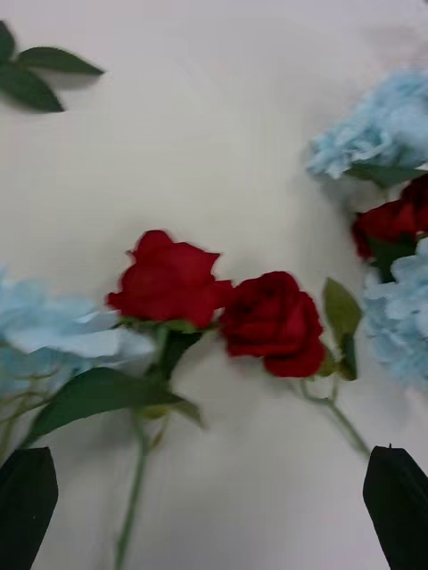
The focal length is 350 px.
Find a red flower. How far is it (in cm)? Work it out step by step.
Pixel: (274, 319)
Endpoints: (255, 278), (286, 376)
Size in the image = sqrt((286 - 255)^2 + (376 - 278)^2) = 103 px
Actual size: about 8.2 cm
Distance from the camera = focal length * actual size / size in the image = 350 * 8.2 / 103 = 27.9 cm
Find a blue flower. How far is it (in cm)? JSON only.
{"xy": [397, 321], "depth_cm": 35.3}
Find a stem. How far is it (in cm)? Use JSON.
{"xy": [143, 442], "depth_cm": 23.5}
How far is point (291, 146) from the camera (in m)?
0.433
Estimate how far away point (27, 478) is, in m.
0.088
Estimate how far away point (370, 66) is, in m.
0.608
